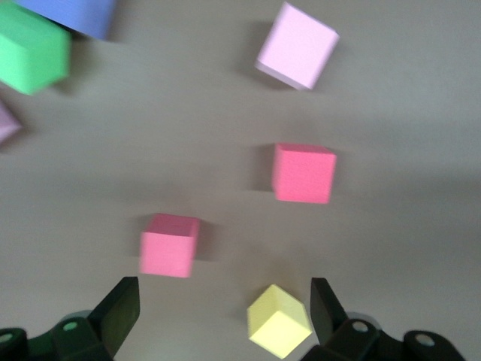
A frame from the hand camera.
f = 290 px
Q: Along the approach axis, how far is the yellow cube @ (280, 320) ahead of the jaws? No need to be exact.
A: 22 cm
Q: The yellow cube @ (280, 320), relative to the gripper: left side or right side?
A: right
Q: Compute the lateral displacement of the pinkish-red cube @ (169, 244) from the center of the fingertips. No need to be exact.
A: 8 cm to the left
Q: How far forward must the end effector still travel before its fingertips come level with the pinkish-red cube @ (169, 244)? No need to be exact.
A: 20 cm
